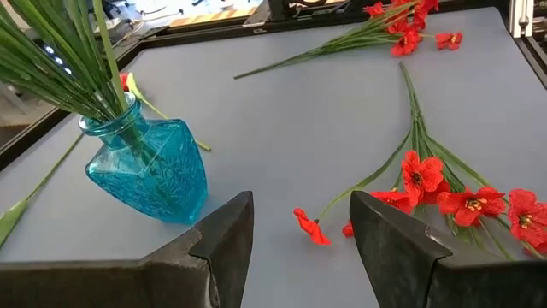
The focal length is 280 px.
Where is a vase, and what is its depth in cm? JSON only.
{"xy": [149, 175], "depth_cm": 20.9}
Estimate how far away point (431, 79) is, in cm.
34.5
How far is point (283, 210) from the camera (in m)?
0.26
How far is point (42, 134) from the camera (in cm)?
48.3
